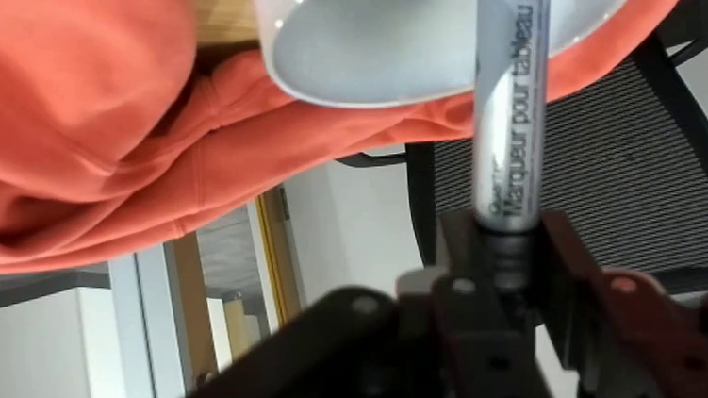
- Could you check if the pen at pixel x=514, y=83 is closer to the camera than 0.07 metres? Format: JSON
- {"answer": false}
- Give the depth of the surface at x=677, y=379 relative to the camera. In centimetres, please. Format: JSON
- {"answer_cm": 9}
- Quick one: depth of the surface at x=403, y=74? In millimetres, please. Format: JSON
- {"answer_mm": 204}
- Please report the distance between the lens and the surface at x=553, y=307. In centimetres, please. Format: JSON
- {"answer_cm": 14}
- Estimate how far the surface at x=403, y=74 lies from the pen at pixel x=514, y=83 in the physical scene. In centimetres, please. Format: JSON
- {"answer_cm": 6}
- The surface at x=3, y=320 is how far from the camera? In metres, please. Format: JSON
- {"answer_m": 4.32}
